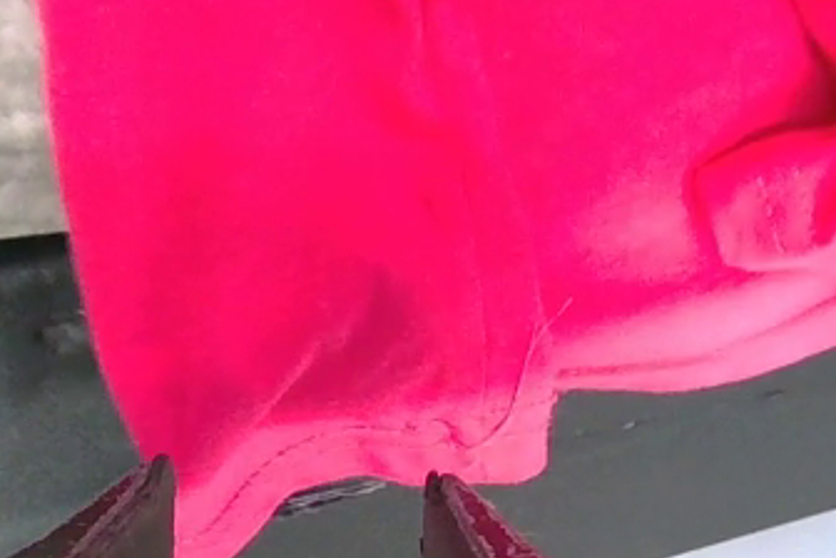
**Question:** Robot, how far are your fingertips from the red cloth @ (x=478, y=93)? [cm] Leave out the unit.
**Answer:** 7.9

